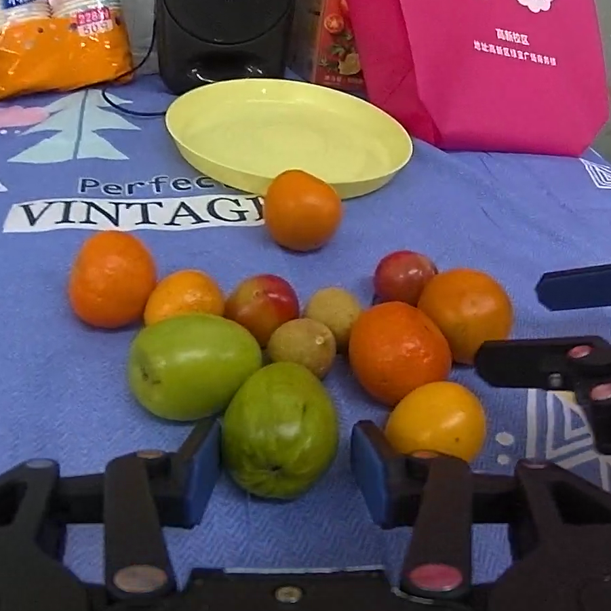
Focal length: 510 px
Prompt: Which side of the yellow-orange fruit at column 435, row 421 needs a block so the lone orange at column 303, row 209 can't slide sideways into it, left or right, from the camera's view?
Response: left

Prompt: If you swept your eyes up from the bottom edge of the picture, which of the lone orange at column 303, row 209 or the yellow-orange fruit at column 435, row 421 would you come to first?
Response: the yellow-orange fruit

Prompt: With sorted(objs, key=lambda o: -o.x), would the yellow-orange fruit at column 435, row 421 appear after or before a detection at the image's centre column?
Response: before

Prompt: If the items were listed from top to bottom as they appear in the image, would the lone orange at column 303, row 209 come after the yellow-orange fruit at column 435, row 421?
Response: no

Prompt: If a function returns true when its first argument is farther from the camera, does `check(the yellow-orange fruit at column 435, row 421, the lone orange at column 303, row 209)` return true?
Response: no

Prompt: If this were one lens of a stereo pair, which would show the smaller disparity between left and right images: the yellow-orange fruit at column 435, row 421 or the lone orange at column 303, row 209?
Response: the lone orange

